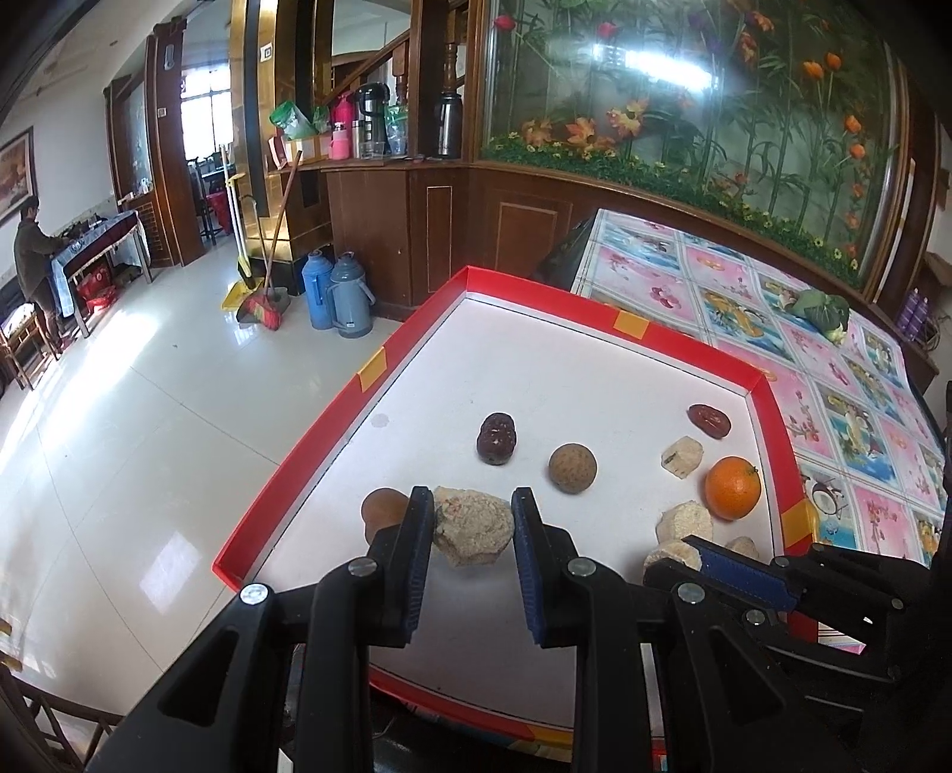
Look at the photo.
Q: If the arm on the image's left takes whichever of the two is further left, which does it take, the beige crumbly chunk located at (472, 528) or the broom located at (261, 306)?
a: the beige crumbly chunk b: the broom
A: b
Q: Which is horizontally closer to the left edge of the image, the brown ball located at (572, 467) or the broom located at (261, 306)?
a: the brown ball b: the broom
A: b
Q: If the broom located at (261, 306) and the beige crumbly chunk located at (472, 528) were slid sideways until both sat on one line of sight from the camera, which would block the view of the other, the beige crumbly chunk located at (472, 528) or the broom located at (261, 306)?
a: the beige crumbly chunk b: the broom
A: a
Q: Someone ordered these by distance from the lens, farthest first: the broom located at (261, 306), then the brown ball located at (572, 467). Is that wrong or correct?
a: correct b: wrong
A: a
Q: Scanning the photo from top to bottom, do you reach the broom located at (261, 306) before the beige crumbly chunk located at (472, 528)?
a: yes b: no
A: a
